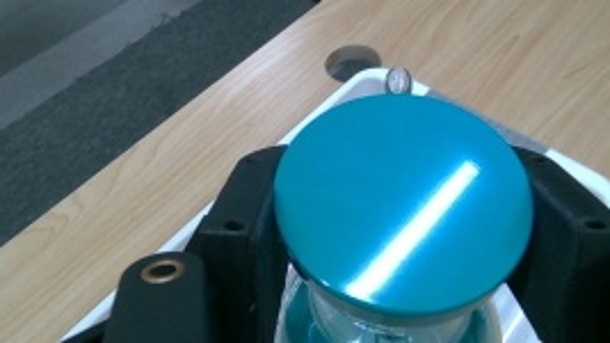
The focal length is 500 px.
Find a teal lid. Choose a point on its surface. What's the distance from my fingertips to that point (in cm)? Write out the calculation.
Where the fingertips would meet: at (380, 188), depth ≈ 11.4 cm
Teal lid: at (403, 202), depth ≈ 8.0 cm
Ahead = object depth − fingertip depth = 8.0 − 11.4 = -3.4 cm
Right of the fingertips ≈ 0.1 cm
Down from the fingertips ≈ 0.0 cm
Distance = √(ahead² + right² + down²) = √((-3.4)² + 0.1² + 0.0²) = 3.4 cm
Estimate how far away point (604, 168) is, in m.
0.351
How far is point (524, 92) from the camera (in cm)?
40.2
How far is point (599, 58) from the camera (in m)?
0.418
